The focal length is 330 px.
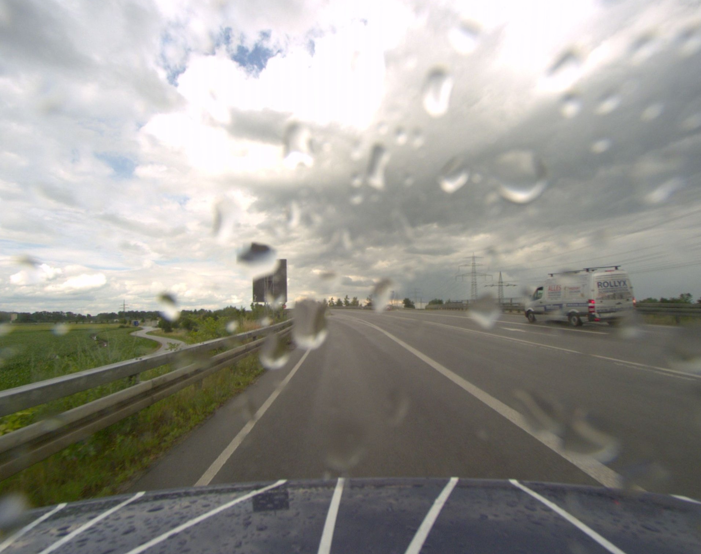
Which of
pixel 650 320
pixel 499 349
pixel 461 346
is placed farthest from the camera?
pixel 650 320

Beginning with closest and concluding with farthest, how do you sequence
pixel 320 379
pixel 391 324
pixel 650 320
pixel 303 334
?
pixel 320 379 → pixel 650 320 → pixel 303 334 → pixel 391 324

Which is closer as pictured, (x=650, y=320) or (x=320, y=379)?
(x=320, y=379)

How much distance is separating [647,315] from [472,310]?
23.3 m

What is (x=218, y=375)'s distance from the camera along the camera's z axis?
605 centimetres

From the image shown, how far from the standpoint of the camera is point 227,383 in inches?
268

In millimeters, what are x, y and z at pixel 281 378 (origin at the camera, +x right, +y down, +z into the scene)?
(-1650, 2424, 7706)

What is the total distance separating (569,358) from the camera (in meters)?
8.86

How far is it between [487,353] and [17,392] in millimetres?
36073

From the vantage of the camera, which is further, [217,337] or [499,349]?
[217,337]

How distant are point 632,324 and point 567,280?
153 inches

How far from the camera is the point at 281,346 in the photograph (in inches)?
540

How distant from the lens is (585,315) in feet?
49.7

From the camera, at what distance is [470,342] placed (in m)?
13.0

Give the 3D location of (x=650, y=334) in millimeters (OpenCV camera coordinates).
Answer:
(11001, 2148, 12427)

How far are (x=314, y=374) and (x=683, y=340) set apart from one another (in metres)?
12.2

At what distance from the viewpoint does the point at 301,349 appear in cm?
1309

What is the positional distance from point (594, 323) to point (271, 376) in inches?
557

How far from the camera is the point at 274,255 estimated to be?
1949 centimetres

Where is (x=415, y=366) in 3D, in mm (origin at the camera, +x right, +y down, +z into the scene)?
(1713, 2353, 8687)

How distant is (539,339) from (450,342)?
3370 millimetres

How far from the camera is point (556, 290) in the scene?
56.9ft

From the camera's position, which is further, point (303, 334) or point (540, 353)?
point (303, 334)
